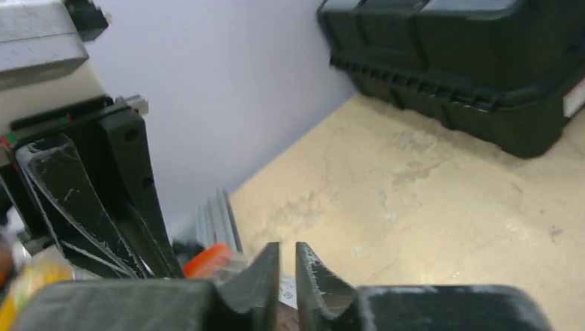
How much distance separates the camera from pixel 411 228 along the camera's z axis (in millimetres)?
446

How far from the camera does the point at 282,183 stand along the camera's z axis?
68.1cm

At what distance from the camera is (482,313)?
0.031 metres

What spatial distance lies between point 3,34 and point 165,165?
2.044ft

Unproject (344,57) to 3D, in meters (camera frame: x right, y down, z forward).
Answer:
(0.097, -0.201, 0.604)

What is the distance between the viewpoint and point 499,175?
42.1 cm

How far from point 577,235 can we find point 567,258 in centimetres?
2.8

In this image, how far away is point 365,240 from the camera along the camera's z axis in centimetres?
47.7

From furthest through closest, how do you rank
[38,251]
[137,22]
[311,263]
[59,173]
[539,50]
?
[137,22]
[539,50]
[38,251]
[59,173]
[311,263]

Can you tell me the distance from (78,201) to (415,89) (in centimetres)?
42.4

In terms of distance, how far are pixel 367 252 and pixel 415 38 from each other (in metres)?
0.292

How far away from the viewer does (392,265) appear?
0.427 meters

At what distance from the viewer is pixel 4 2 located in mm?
116

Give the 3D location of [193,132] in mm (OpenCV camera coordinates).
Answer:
(-211, -71, 691)

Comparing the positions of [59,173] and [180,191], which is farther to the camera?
[180,191]

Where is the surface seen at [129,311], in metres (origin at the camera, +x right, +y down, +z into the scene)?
(-0.016, 0.014, 0.031)

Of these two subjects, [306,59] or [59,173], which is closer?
[59,173]

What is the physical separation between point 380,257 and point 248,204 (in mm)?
336

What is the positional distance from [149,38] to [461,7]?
503 millimetres

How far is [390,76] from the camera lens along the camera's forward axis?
50.0 cm

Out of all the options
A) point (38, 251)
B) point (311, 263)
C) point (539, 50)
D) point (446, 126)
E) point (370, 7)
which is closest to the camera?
point (311, 263)

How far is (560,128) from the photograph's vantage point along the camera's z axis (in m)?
0.392

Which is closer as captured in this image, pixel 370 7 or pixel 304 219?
pixel 370 7
